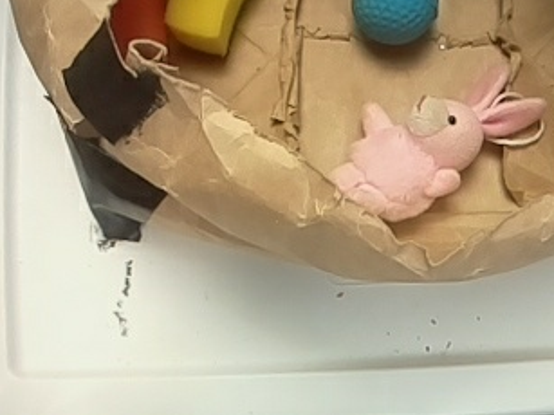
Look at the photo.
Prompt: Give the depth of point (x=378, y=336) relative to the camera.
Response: About 10.7 inches.

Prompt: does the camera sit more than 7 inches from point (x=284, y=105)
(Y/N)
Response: Y.

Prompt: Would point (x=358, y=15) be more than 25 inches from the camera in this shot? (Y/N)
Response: N.

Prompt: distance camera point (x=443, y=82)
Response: About 11.7 inches.

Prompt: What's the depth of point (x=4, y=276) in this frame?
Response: About 11.5 inches.

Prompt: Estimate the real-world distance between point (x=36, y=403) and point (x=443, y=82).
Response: About 9.9 inches.

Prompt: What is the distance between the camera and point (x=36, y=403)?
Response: About 11.0 inches.

